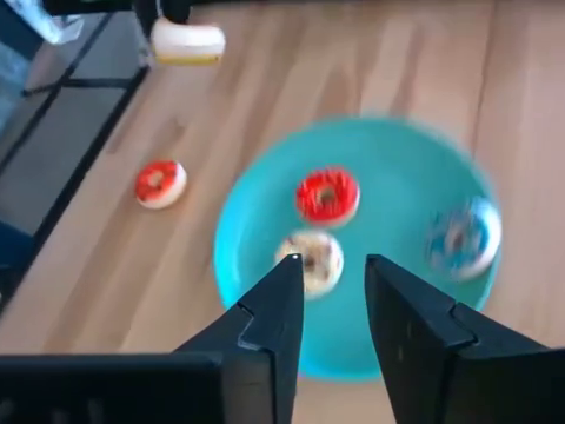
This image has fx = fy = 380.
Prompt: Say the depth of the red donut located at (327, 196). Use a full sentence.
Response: From where the picture was taken, the red donut located at (327, 196) is about 28.7 cm away.

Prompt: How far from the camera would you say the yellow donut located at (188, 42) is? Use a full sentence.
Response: The photo places the yellow donut located at (188, 42) at a depth of 19.8 cm.

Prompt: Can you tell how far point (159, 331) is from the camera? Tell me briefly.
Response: The z-distance from the camera to point (159, 331) is 30.0 cm.

